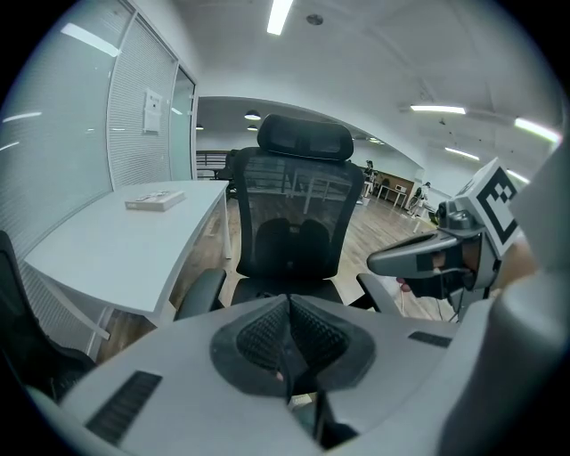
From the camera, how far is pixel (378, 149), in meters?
4.220 meters.
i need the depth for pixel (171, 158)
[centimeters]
Roughly 149.2 centimeters from the viewpoint.
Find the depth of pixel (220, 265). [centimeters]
116.6 centimeters.
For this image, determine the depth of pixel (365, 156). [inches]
Close to 172.4 inches.
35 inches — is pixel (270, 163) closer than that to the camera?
Yes
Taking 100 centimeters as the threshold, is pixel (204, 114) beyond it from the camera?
Yes
